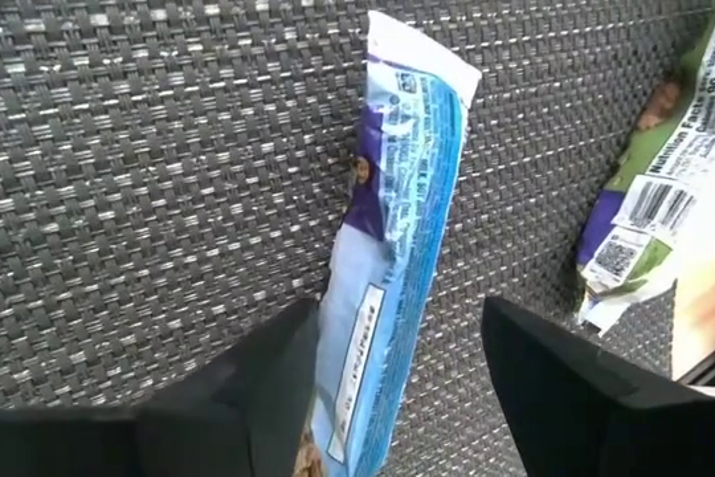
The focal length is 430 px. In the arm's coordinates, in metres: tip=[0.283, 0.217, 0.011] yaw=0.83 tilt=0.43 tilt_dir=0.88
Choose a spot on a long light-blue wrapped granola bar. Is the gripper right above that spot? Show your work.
Long light-blue wrapped granola bar: pixel (396, 252)
Spot straight below the gripper: (358, 276)
Error right in the picture ≈ -0.005 m, after correcting for the viewing angle (in raw pixels, the point is right of the landing spot)
Error up in the picture ≈ 0.019 m
Picture right, in the arm's axes = (cos(yaw), sin(yaw)) = (cos(0.83), sin(0.83)) = (0.675, 0.738)
Picture up, in the arm's axes = (-sin(yaw), cos(yaw)) = (-0.738, 0.675)
Move = error right · picture right + error up · picture up = -0.005 · (0.675, 0.738) + 0.019 · (-0.738, 0.675) = (-0.017, 0.009) m
Target = tip + move = (0.283, 0.217) + (-0.017, 0.009) = (0.266, 0.226) m
Length of the move = √((-0.017)² + 0.009²) = 0.019 m
Lined up (within 0.02 m)? 0.019 < 0.02, so yes
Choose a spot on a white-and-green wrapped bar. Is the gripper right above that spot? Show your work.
White-and-green wrapped bar: pixel (678, 174)
Spot straight below the gripper: (358, 276)
Error right in the picture ≈ 0.109 m
Error up in the picture ≈ 0.028 m
Picture right, in the arm's axes = (cos(yaw), sin(yaw)) = (cos(0.83), sin(0.83)) = (0.675, 0.738)
Picture up, in the arm's axes = (-sin(yaw), cos(yaw)) = (-0.738, 0.675)
Move = error right · picture right + error up · picture up = 0.109 · (0.675, 0.738) + 0.028 · (-0.738, 0.675) = (0.053, 0.099) m
Target = tip + move = (0.283, 0.217) + (0.053, 0.099) = (0.336, 0.316) m
Length of the move = √(0.053² + 0.099²) = 0.112 m
Lined up (within 0.02 m)? 0.112 ≥ 0.02, so no
